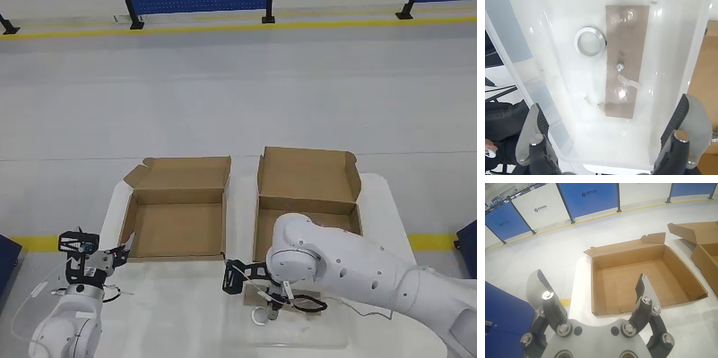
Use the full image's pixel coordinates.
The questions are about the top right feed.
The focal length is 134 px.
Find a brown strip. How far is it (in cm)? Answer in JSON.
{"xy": [626, 38], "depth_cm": 20.7}
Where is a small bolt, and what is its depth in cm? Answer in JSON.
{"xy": [620, 66], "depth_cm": 23.1}
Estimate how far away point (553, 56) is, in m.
0.239
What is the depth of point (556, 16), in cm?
19.9
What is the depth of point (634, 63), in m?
0.229
